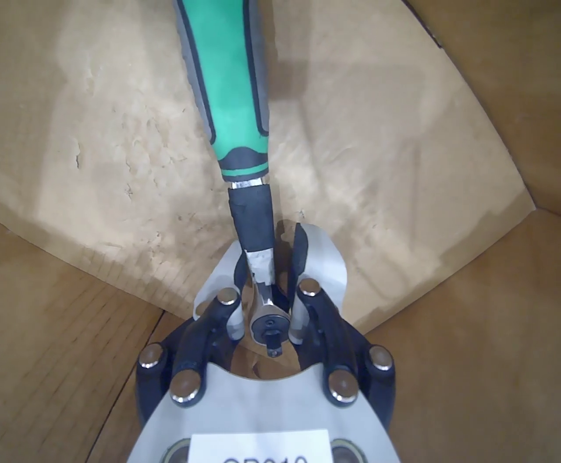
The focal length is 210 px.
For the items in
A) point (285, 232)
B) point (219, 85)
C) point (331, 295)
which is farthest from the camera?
point (285, 232)

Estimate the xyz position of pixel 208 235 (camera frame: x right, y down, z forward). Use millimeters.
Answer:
(-39, 2, 130)

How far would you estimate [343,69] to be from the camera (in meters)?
0.088

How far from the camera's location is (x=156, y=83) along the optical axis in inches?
3.59

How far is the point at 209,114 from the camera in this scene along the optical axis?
73mm

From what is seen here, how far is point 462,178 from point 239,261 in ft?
0.440

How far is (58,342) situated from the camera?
4.09 inches

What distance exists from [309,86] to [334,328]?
0.100 meters

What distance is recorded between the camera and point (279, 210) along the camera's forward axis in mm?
121

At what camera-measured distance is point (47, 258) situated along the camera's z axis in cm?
12.5

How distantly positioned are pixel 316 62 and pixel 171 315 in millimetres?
179

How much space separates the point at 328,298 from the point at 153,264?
0.370ft

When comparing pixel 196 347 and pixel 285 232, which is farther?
pixel 285 232

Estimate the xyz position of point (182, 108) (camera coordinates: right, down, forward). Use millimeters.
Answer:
(-42, -59, 97)

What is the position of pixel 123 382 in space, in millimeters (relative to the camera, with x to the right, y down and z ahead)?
(-82, 81, 113)

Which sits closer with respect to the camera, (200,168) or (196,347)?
(196,347)

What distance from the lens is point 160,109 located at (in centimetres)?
9.7

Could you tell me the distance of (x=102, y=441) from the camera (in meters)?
0.091

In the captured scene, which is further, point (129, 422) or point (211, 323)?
point (129, 422)

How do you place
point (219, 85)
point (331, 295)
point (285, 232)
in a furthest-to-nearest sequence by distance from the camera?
1. point (285, 232)
2. point (331, 295)
3. point (219, 85)

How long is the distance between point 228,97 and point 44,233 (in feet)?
0.467

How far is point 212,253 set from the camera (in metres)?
0.136

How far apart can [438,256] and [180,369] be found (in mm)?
162
